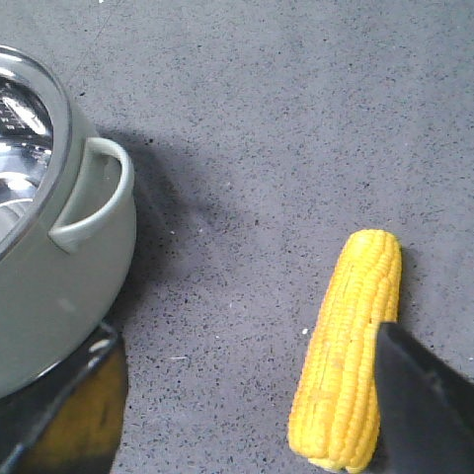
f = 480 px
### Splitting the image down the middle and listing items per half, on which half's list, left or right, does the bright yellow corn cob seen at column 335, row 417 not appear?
Left

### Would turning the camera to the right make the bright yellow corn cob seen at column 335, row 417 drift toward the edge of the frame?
No

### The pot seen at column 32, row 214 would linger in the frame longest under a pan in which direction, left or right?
Left

